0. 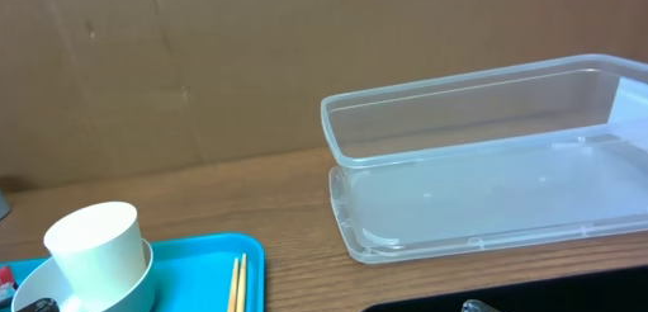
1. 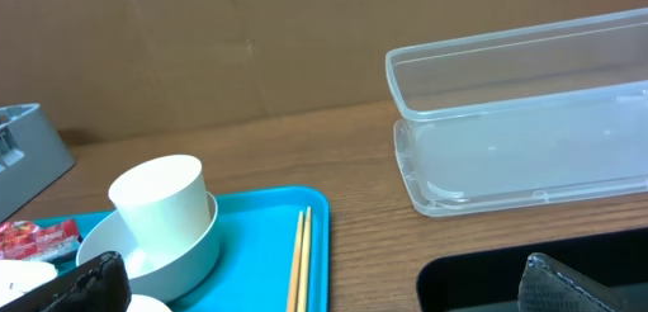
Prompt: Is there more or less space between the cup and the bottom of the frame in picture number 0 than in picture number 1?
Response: less

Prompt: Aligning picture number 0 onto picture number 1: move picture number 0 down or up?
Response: up

